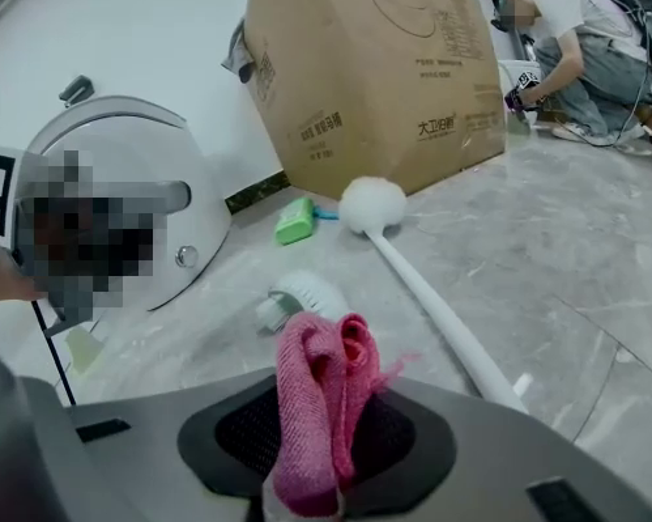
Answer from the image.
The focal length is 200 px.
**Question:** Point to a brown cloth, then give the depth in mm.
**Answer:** This photo doesn't show any brown cloth.

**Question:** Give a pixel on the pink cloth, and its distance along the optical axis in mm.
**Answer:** <310, 382>, 57 mm

